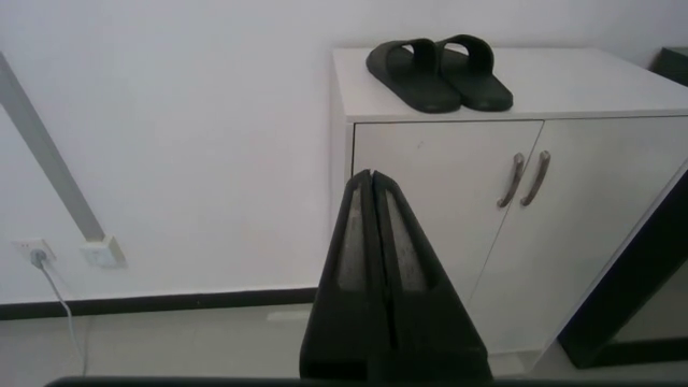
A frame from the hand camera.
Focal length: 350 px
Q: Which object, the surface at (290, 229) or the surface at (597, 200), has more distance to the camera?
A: surface at (290, 229)
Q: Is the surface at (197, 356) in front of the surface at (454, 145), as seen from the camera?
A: No.
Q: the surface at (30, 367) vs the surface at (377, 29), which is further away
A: surface at (30, 367)
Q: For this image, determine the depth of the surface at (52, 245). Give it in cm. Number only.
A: 70.8
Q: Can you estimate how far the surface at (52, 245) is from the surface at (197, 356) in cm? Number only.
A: 38.3
